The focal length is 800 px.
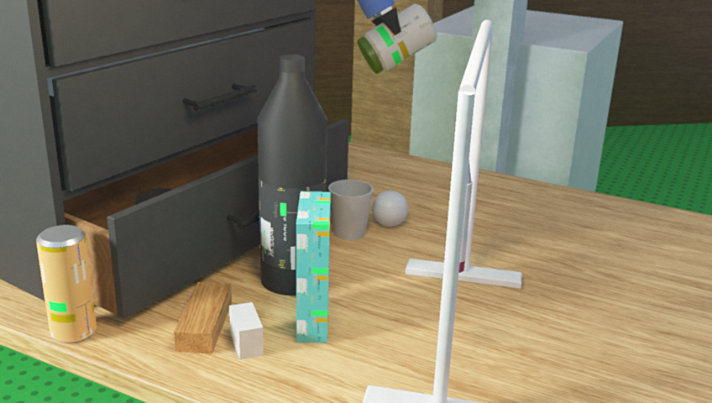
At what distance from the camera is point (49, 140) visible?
0.92 metres

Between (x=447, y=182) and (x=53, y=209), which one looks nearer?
(x=53, y=209)

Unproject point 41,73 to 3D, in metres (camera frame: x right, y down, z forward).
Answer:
(-0.350, -0.142, 0.888)

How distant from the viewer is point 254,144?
139.0 cm

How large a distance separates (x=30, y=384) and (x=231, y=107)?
4.359 feet

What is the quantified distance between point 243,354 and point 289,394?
8.6 cm

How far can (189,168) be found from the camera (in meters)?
1.27

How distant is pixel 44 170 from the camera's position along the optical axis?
36.78 inches

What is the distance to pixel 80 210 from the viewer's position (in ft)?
3.64

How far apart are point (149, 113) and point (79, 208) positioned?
0.19 meters

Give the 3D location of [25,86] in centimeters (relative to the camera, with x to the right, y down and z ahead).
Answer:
(-37.3, -13.0, 90.2)

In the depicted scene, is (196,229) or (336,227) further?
(336,227)

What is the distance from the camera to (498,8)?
7.048 feet

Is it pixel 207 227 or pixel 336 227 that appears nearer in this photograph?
pixel 207 227

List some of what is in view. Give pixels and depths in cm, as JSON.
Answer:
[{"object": "block", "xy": [246, 331], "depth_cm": 91.6}, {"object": "can", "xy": [66, 283], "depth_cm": 91.2}]

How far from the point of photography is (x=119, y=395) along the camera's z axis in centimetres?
207.4

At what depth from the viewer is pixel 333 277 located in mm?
1113

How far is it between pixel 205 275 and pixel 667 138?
3.55 meters
